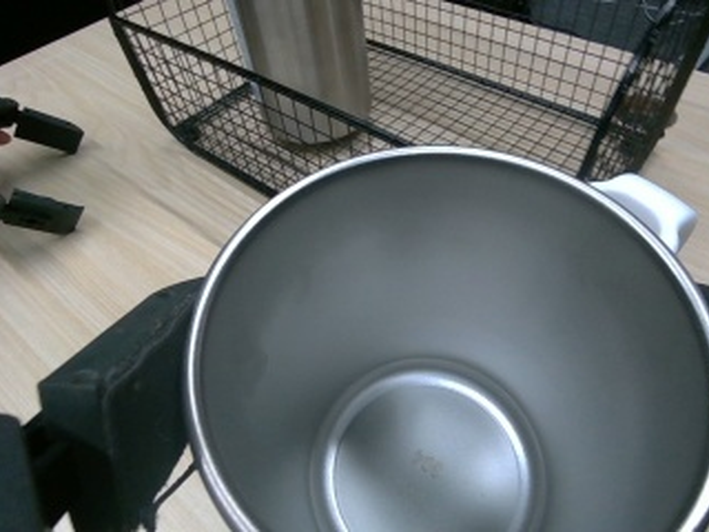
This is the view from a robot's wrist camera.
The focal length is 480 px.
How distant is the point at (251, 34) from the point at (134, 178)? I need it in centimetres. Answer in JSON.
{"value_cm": 15.2}
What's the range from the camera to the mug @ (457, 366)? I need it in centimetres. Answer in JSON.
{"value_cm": 11.2}
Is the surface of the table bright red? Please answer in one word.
No
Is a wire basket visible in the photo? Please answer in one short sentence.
Yes, a wire basket is visible.
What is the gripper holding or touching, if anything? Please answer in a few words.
An open metal cup
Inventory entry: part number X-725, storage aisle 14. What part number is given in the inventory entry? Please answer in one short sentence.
The part number is X-725.
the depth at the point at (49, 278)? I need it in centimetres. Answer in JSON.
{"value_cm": 32.9}
